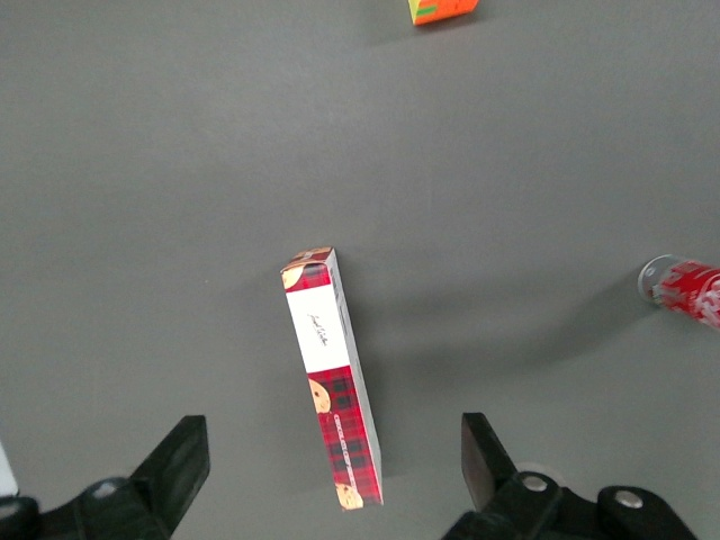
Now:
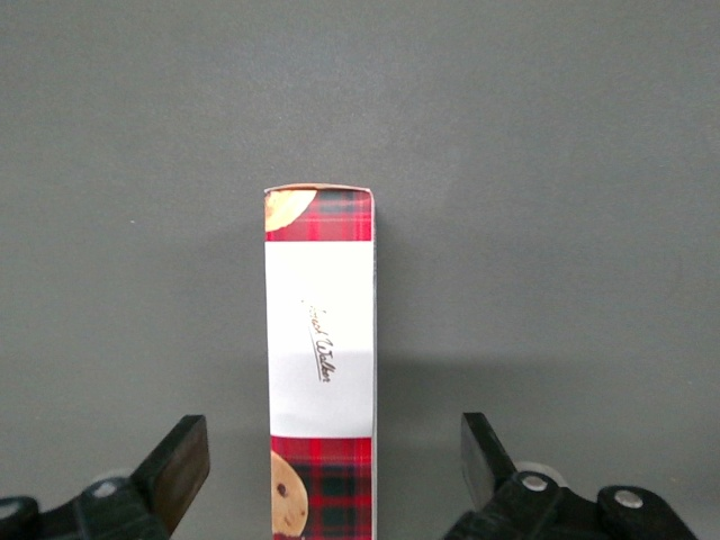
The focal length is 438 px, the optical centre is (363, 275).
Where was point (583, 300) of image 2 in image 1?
[456, 275]
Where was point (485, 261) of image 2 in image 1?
[399, 264]
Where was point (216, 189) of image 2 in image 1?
[246, 253]
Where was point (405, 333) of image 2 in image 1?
[364, 310]
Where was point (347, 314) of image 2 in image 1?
[325, 316]
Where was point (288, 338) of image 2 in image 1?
[302, 331]
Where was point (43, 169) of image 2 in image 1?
[149, 260]
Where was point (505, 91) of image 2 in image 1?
[392, 170]
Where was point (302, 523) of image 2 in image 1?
[325, 408]
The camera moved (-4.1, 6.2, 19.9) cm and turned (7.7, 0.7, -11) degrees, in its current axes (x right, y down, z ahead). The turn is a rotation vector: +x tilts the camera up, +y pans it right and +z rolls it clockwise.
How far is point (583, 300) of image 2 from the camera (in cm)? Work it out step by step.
Same point in image 1: (456, 275)
Lens distortion: small
Corrected for the turn = (456, 275) rotated by (-7.7, -0.7, 11) degrees = (444, 351)
Shift in x = 444 − 583 = -139 px
Pixels from centre = 444 − 363 = 81 px
Depth = (focal length × move right − pixels from centre × move ahead) ÷ shift = (438 × (-4.1) − 81 × 19.9) ÷ (-139) = (-1795.8 − 1611.9) ÷ (-139) = -3407.7 ÷ (-139) = 24.5 cm
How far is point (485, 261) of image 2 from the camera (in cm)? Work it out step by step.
Same point in image 1: (399, 264)
Lens distortion: small
Corrected for the turn = (399, 264) rotated by (-7.7, -0.7, 11) degrees = (390, 329)
Shift in x = 390 − 485 = -95 px
Pixels from centre = 390 − 363 = 27 px
Depth = (focal length × move right − pixels from centre × move ahead) ÷ shift = (438 × (-4.1) − 27 × 19.9) ÷ (-95) = (-1795.8 − 537.3) ÷ (-95) = -2333.1 ÷ (-95) = 24.6 cm
